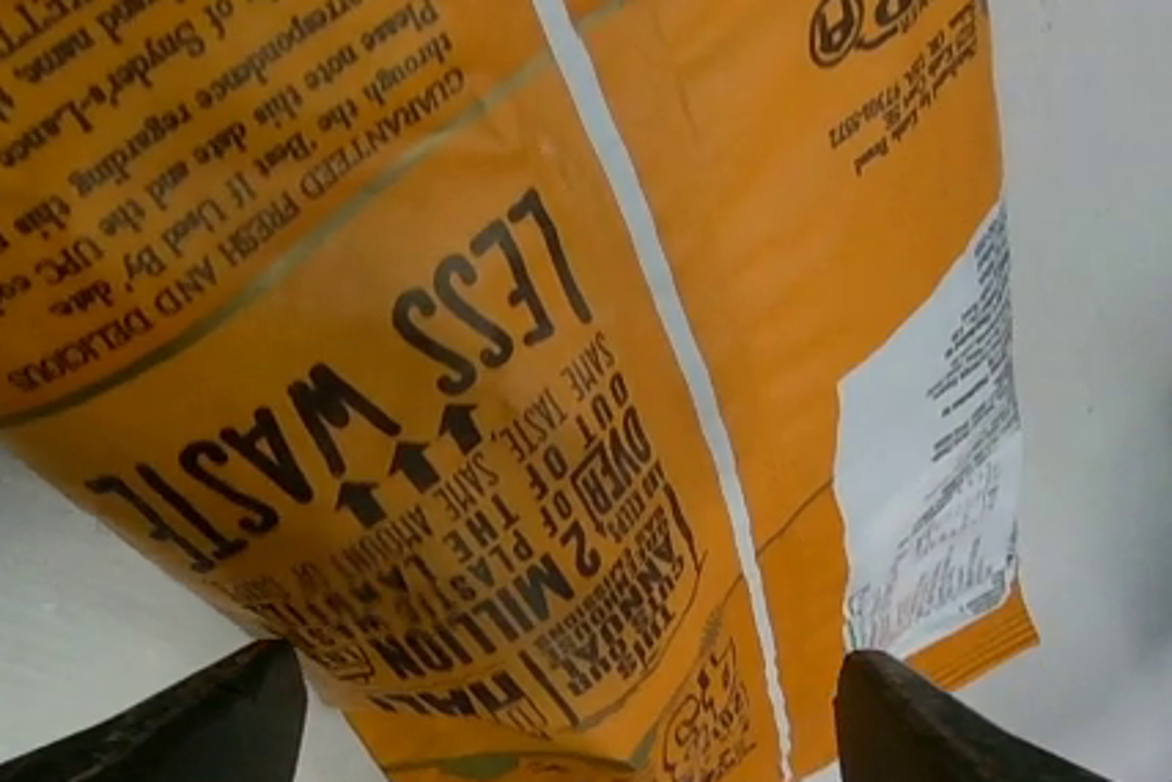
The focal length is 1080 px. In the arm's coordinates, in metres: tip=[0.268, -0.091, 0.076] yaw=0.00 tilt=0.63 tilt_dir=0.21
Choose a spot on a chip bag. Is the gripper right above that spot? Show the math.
Chip bag: pixel (492, 270)
Spot straight below the gripper: (554, 658)
Offset right in the image ≈ -0.001 m
Offset up in the image ≈ 0.058 m
Image right, in the arm's axes = (cos(yaw), sin(yaw)) = (cos(0.00), sin(0.00)) = (1.000, 0.000)
Image up, in the arm's axes = (-sin(yaw), cos(yaw)) = (0.000, 1.000)
Move = offset right * image right + offset up * image up = -0.001 * (1.000, 0.000) + 0.058 * (0.000, 1.000) = (-0.001, 0.058) m
Target = tip + move = (0.268, -0.091) + (-0.001, 0.058) = (0.267, -0.033) m
Length of the move = sqrt((-0.001)^2 + 0.058^2) = 0.058 m
Lined up (within 0.02 m)? 0.058 >= 0.02, so no
